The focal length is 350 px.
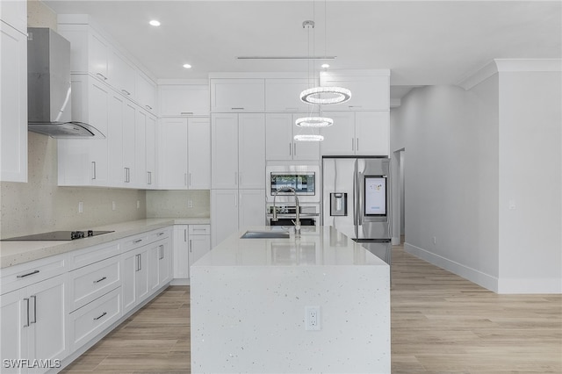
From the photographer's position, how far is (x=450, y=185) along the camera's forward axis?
5.73 metres

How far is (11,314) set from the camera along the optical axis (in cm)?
198

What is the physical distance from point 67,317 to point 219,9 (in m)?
2.83

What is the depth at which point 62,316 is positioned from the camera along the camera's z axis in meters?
2.45

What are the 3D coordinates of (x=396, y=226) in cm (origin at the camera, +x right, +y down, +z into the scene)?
(295, 102, 885)

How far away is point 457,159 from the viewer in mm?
5484

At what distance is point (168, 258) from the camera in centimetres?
473

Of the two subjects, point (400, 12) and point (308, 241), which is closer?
point (308, 241)

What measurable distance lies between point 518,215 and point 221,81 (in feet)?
14.3

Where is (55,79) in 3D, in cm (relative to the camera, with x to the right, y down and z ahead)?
(-182, -87, 280)

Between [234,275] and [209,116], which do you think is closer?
[234,275]

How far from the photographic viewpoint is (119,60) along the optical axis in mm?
3953

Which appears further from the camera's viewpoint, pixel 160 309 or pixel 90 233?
pixel 160 309

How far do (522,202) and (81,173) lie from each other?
5151 millimetres

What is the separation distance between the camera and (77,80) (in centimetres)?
327

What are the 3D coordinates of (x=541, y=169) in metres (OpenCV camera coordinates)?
(3.36, -0.22, 4.48)

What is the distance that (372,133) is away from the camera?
4.85 m

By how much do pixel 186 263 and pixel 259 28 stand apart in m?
3.24

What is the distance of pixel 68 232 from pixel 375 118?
390 cm

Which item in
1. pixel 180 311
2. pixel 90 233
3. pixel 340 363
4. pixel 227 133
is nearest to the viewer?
pixel 340 363

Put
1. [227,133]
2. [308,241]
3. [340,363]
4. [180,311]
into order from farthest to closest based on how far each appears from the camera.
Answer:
[227,133]
[180,311]
[308,241]
[340,363]

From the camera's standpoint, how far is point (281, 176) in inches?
189

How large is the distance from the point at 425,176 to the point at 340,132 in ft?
8.79
